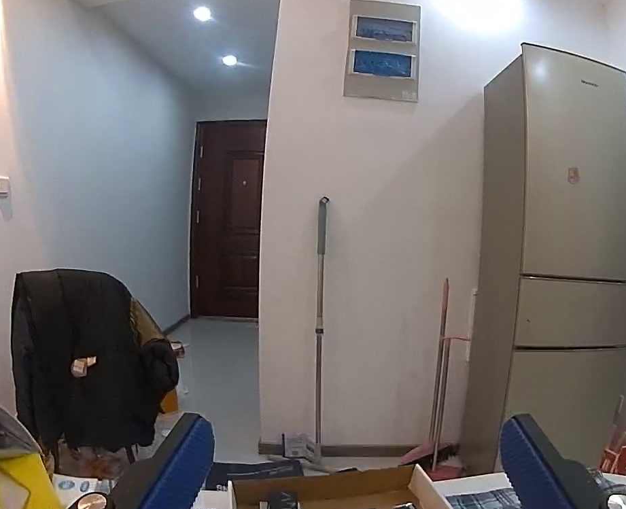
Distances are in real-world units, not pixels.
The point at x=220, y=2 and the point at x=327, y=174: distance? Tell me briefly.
The distance is about 1.50m.
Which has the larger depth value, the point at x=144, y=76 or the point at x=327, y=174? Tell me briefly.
Probably the point at x=144, y=76.
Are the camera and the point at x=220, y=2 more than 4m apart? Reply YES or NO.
NO.
